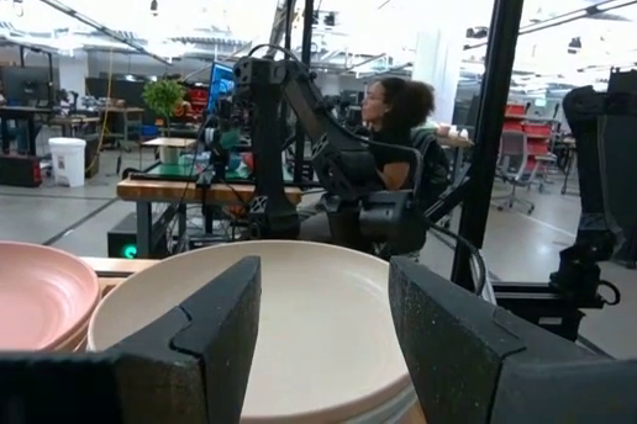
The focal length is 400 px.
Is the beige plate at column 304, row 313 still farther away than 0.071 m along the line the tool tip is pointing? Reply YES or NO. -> YES
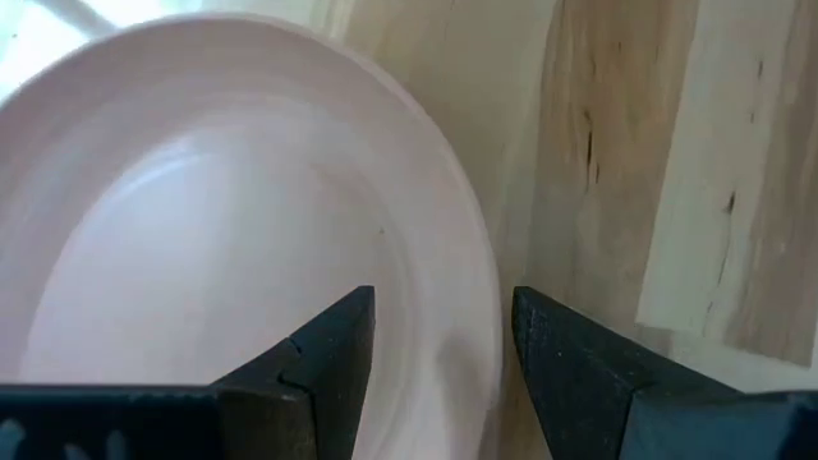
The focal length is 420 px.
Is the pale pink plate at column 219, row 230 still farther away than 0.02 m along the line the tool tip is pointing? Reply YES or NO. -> YES
